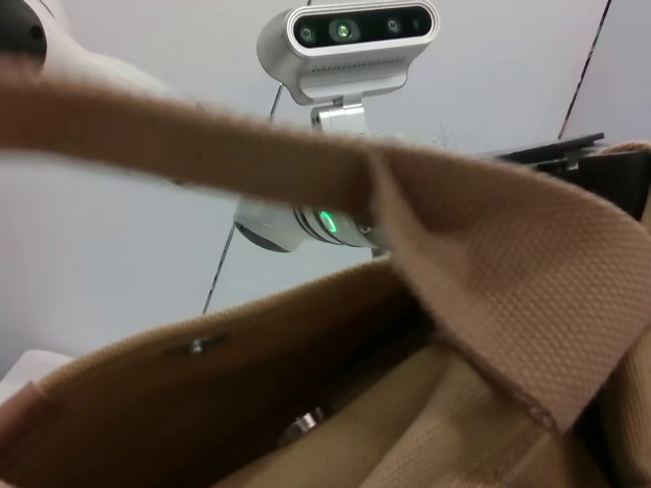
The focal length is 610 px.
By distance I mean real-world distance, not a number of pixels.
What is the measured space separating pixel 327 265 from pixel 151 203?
246mm

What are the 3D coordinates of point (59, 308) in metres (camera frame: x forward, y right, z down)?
(0.762, -0.335, 0.077)

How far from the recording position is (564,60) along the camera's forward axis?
34.02 inches

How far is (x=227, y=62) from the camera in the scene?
0.783m

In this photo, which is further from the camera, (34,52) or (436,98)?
(436,98)

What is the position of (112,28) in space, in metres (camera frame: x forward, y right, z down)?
(0.746, -0.264, -0.260)

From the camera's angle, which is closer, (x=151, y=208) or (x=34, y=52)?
(x=34, y=52)

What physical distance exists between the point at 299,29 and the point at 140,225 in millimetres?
554

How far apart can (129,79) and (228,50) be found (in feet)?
1.360

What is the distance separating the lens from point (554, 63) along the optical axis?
86.3 cm

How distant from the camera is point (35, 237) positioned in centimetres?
74.1

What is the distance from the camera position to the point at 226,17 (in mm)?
776

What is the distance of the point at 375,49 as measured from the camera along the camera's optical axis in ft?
0.956

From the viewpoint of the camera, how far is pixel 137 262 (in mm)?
781

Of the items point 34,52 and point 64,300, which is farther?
point 64,300

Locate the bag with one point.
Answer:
(305, 406)

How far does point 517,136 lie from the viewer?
880 mm

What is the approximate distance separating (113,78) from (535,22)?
2.138 feet
